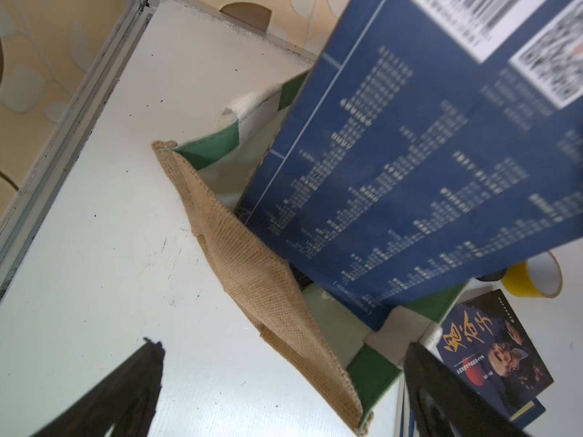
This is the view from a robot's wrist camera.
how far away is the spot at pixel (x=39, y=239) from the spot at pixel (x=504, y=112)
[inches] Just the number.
17.9
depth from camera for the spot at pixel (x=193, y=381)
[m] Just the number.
0.310
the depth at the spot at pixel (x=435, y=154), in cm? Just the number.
11.0
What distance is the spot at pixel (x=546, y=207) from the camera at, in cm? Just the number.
10.7
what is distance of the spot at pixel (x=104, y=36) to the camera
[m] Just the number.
0.410
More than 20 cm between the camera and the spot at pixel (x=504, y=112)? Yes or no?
no
